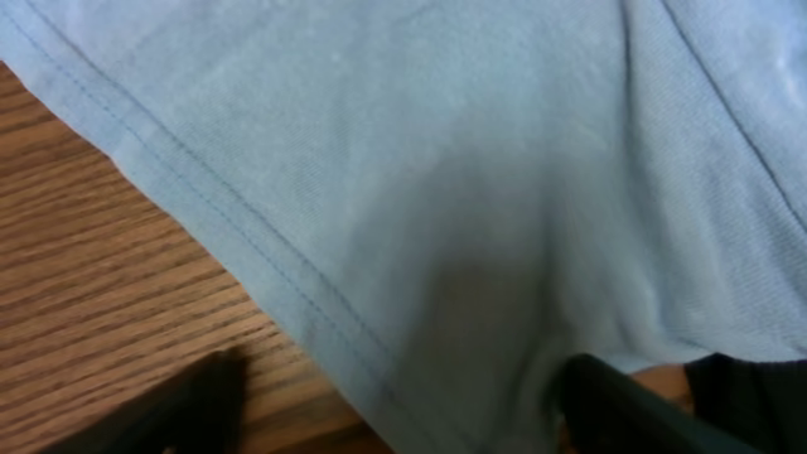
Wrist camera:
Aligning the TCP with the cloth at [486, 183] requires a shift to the right.
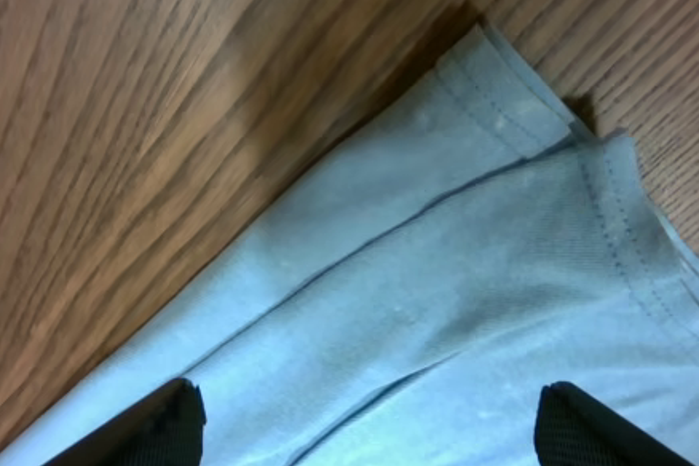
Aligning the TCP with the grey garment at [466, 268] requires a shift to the right.
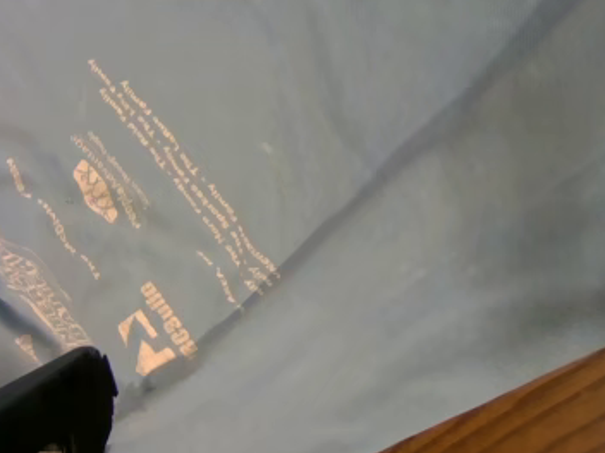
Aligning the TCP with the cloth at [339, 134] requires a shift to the left.
